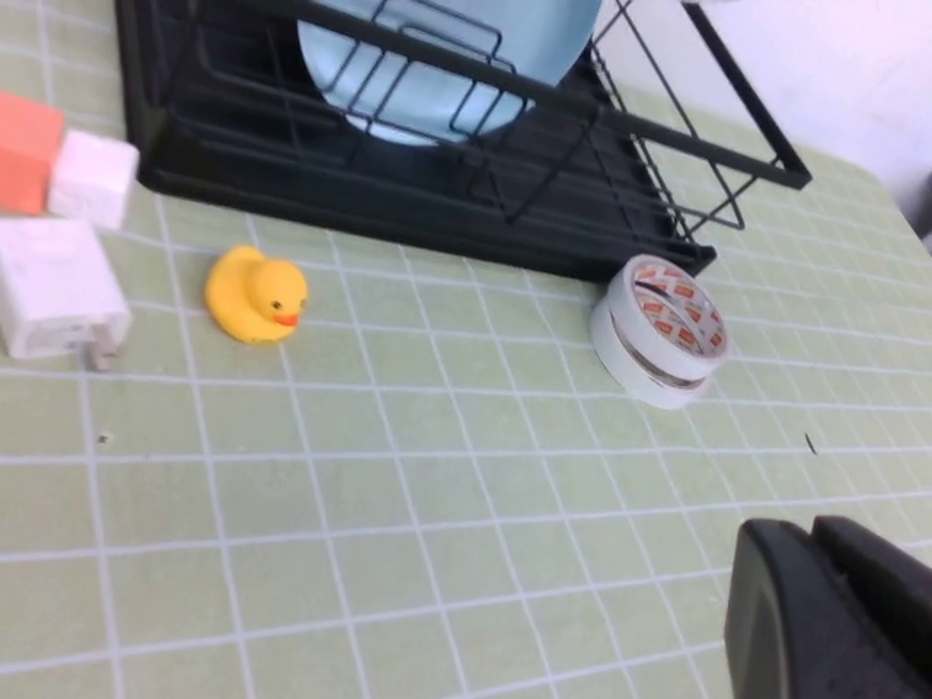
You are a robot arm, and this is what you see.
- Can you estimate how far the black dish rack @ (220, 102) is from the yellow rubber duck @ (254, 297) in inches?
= 5.5
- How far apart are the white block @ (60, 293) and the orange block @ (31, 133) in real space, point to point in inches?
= 3.2
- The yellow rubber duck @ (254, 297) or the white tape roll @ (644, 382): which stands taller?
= yellow rubber duck
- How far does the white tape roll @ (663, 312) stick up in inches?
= 1.5
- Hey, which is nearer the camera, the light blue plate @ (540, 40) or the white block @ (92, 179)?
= white block
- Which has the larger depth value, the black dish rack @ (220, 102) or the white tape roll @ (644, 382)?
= white tape roll
